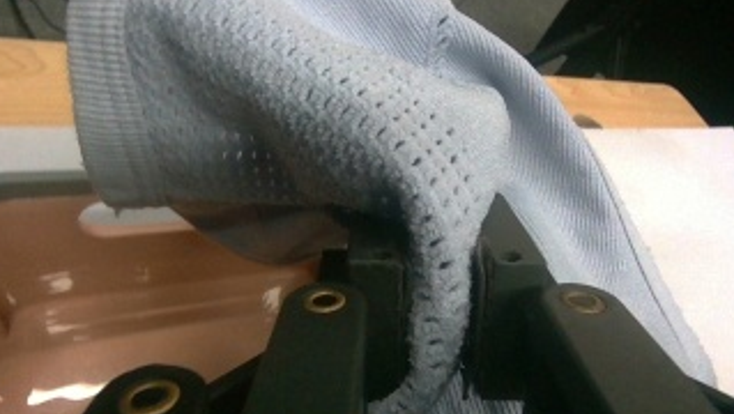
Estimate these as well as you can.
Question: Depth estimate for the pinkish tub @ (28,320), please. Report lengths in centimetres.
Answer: 22.4 cm or so.

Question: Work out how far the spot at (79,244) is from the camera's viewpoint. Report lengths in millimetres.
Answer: 209 mm or so.

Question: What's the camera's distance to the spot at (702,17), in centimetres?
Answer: I'd estimate 122.8 cm.

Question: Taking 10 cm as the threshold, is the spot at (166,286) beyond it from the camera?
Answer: yes

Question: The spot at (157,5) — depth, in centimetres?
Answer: It's 8.8 cm away.

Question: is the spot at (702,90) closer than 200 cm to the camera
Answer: yes

